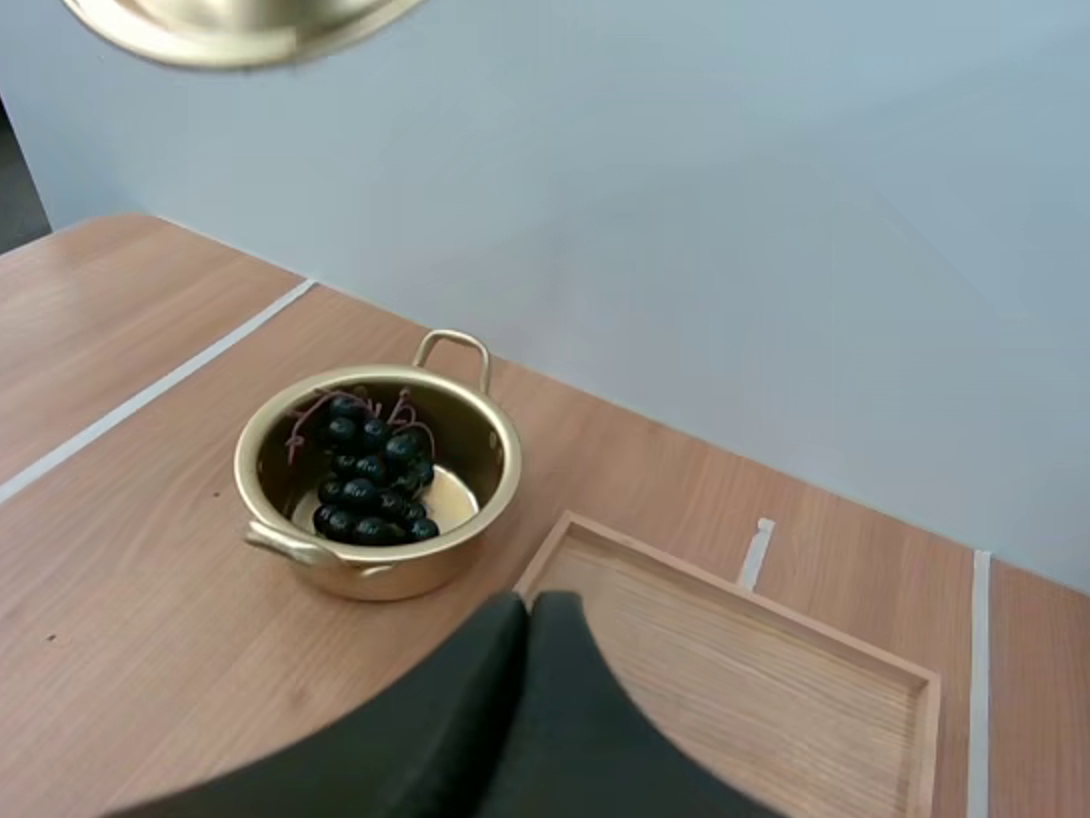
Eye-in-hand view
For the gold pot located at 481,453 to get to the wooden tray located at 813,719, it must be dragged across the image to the right.
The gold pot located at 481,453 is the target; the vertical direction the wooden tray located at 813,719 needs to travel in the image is up.
